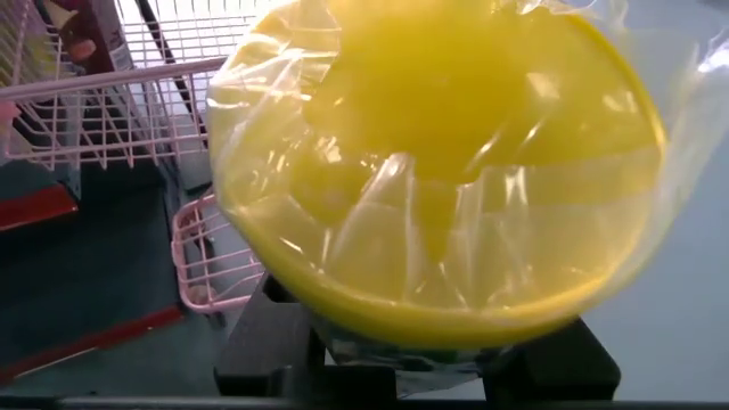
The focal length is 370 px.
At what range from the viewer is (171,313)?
0.849 meters

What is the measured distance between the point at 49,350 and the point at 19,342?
0.062 metres

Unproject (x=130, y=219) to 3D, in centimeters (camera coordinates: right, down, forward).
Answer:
(-57.2, 3.3, 92.1)

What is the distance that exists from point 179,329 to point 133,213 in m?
0.309

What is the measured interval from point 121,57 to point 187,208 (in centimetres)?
55.2

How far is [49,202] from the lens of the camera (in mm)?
516

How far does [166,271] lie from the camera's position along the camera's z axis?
0.869 meters

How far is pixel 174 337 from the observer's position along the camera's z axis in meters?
0.890

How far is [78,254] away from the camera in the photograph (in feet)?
2.862

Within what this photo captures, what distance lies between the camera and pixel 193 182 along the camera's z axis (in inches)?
44.41

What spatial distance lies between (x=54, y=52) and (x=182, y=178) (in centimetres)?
68.0

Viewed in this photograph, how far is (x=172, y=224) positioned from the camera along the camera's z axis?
92.9cm

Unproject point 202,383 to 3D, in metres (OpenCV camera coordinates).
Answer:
(-0.367, 0.408, 0.856)

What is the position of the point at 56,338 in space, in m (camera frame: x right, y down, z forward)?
(-0.648, 0.282, 0.791)

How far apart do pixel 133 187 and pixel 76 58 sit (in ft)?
1.928

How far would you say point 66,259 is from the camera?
86.6 centimetres

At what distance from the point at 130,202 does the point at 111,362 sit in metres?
0.379

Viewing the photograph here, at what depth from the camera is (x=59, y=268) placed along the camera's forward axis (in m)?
0.855
